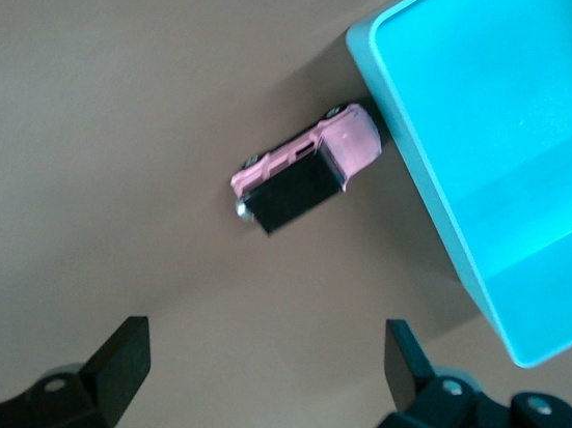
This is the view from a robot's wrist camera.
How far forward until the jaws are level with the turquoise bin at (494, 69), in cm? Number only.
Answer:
20.4
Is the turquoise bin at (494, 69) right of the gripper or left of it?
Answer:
right
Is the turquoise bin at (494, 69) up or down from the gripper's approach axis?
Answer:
up
